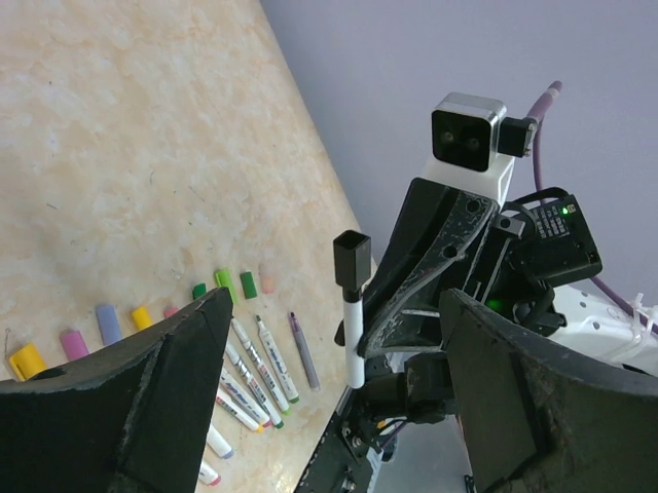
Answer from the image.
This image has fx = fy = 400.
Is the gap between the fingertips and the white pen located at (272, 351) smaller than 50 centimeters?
yes
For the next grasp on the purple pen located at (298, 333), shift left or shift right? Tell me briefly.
Easy: left.
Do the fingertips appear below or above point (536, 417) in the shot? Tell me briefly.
The fingertips appear above point (536, 417) in the shot.
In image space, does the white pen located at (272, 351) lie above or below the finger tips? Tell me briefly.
In the frame, the white pen located at (272, 351) is below the finger tips.
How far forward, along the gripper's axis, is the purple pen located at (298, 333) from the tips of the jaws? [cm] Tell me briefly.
Still 16.5 centimeters.
